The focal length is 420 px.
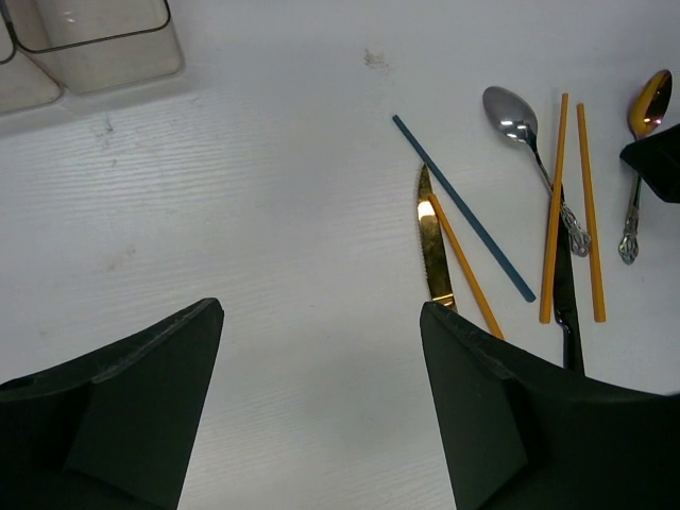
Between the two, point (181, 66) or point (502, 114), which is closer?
point (181, 66)

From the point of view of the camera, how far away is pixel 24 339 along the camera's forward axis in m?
0.264

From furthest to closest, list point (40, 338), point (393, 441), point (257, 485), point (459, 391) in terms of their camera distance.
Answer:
point (393, 441) → point (257, 485) → point (40, 338) → point (459, 391)

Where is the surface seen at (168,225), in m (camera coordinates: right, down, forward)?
(-0.114, -0.025, 0.281)

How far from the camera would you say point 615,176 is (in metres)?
0.358

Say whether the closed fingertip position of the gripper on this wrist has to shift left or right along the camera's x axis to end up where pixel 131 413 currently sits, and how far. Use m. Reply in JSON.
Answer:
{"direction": "left", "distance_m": 0.038}

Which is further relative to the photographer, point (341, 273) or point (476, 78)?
point (476, 78)

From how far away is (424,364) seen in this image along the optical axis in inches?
12.70

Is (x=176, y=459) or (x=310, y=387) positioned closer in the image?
(x=176, y=459)

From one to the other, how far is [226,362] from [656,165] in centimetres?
36.5

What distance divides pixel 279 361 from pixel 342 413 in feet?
0.204

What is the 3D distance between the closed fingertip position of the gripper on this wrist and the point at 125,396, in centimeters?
7.6

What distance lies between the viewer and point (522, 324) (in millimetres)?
341

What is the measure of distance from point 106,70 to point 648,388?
495mm

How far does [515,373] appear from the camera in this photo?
3.19 inches

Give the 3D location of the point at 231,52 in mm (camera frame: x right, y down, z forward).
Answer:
(-73, -146, 287)

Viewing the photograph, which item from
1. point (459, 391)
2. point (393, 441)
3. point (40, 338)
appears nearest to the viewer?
point (459, 391)

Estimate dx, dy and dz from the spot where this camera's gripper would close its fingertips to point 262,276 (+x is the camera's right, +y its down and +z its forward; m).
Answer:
(-0.046, -0.006, 0.146)

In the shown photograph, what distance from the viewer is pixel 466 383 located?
98mm

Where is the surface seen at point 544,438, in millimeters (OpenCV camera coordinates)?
(32, 27, 62)

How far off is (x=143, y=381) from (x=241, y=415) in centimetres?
21.9

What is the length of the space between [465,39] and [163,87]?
0.761ft

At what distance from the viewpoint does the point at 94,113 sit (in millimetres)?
270

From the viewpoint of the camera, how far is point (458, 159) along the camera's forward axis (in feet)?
1.068

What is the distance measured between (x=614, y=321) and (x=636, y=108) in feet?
0.601

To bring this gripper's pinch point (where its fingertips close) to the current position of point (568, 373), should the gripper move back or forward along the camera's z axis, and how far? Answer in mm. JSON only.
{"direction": "back", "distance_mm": 66}

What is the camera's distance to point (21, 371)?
0.264 meters
